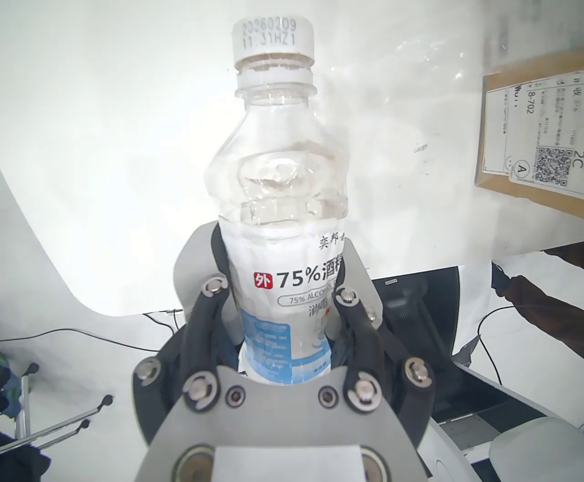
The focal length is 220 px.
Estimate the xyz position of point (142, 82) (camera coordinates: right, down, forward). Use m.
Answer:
(-0.122, -0.138, 0.177)

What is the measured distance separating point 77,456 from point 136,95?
9.605 ft

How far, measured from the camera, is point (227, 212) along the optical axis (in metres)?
0.085

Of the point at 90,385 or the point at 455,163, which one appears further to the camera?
the point at 90,385

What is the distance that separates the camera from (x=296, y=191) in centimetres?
7.9

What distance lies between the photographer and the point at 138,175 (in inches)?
8.29

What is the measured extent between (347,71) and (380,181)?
0.104 metres

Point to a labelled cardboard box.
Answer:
[534, 133]

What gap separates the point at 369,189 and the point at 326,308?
0.163 meters

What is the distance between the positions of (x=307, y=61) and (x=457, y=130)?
208 millimetres

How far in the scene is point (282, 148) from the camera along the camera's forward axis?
3.06 inches

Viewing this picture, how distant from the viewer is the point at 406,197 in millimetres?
230

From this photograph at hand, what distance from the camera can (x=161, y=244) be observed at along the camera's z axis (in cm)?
24.3

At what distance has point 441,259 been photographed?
264mm

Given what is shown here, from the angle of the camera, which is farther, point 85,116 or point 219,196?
point 85,116

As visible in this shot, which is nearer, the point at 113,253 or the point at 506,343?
the point at 113,253

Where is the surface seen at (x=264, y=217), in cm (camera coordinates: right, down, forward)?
(-0.7, -0.9, 8.0)

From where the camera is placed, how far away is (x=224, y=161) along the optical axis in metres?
0.082
